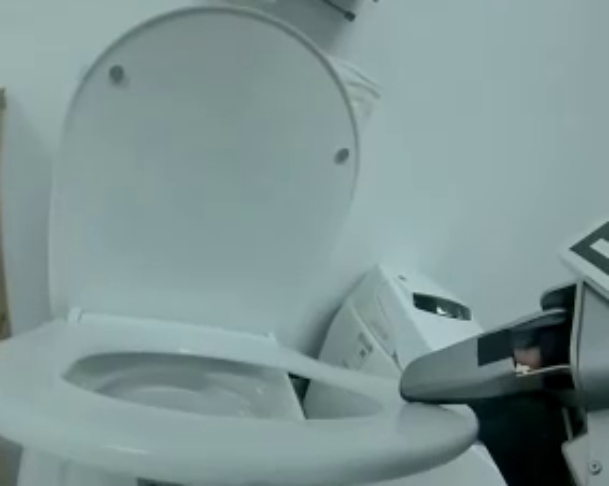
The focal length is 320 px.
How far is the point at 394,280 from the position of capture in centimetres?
78.7

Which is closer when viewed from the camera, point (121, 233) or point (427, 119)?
point (121, 233)

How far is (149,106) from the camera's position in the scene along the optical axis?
1.094 ft

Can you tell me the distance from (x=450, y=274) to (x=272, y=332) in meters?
0.823

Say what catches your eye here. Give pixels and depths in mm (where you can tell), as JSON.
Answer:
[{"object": "seat", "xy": [214, 431]}, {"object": "lid", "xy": [214, 168], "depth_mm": 383}]

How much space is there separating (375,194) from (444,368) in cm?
71.6

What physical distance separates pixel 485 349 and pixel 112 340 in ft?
1.304

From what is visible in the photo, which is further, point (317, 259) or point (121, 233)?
point (317, 259)

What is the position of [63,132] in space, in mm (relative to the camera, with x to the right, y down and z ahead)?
(-240, -132, 301)

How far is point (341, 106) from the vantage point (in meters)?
0.416

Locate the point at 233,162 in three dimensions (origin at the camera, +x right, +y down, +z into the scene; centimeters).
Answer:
(-8.0, -9.6, 38.9)

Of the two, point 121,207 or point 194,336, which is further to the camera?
point 194,336

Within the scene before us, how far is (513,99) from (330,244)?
2.533 feet

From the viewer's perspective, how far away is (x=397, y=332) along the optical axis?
0.691 m

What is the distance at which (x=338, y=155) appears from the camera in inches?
17.18

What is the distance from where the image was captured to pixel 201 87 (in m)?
0.349

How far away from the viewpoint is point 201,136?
366mm

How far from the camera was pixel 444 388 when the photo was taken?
16.3 cm
